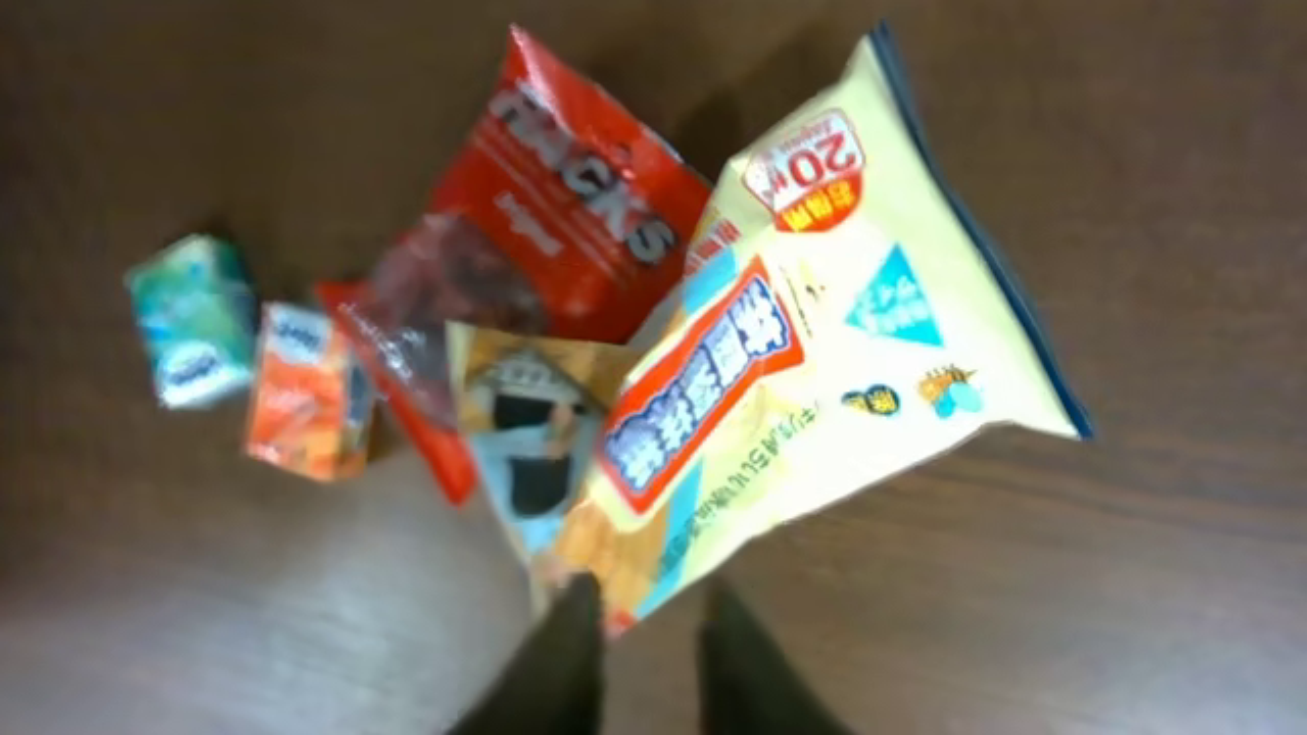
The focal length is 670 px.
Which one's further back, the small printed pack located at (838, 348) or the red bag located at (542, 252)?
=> red bag
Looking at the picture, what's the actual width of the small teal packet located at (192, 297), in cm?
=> 5.4
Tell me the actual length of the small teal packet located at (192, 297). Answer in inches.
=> 3.2
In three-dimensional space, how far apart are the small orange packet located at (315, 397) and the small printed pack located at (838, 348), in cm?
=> 22.9
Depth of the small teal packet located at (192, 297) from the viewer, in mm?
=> 324
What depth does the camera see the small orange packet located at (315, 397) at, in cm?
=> 29.9
